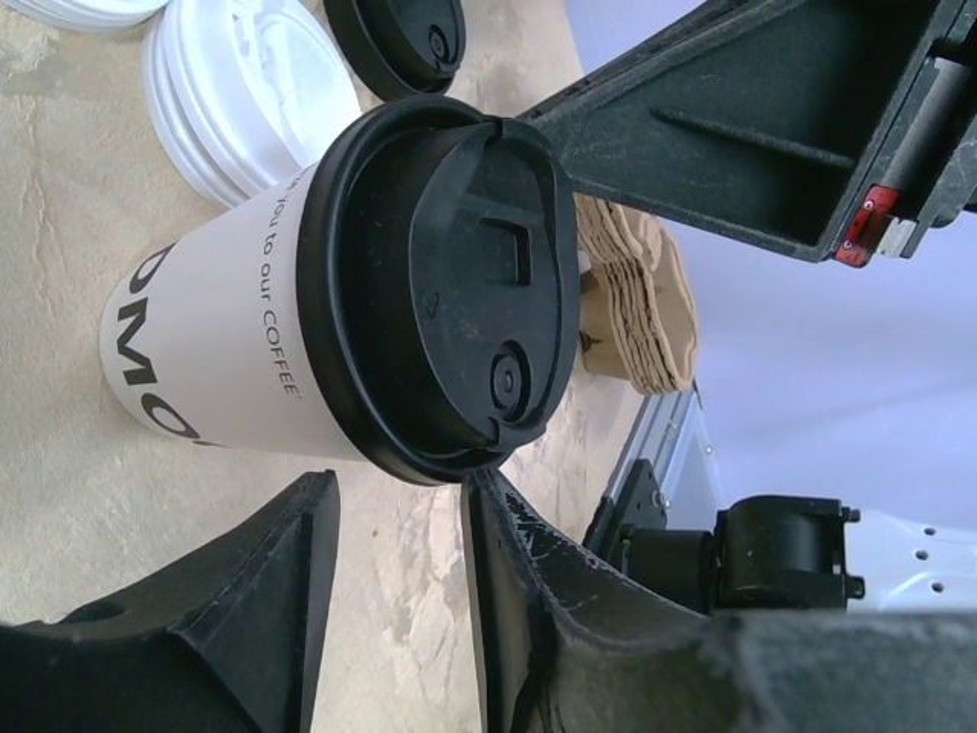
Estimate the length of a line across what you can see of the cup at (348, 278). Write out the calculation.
Actual span: about 7.5 cm
Opposite edges: (317, 456), (379, 107)
Span in the image = sqrt((379 - 317)^2 + (456 - 107)^2) = 354 px
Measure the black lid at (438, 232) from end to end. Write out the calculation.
Actual span: about 8.1 cm
Opposite edges: (438, 98), (438, 481)
Span in the image = 481 - 98 = 383 px
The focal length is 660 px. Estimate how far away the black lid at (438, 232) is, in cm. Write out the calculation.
Distance = focal length * actual span / span in the image = 660 * 8.1 / 383 = 14.0 cm
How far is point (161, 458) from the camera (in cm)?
20.8
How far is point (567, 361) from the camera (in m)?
0.161
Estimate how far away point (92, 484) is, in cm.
19.0
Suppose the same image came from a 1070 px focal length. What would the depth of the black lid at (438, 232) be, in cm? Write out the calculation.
Distance = focal length * actual span / span in the image = 1070 * 8.1 / 383 = 22.6 cm
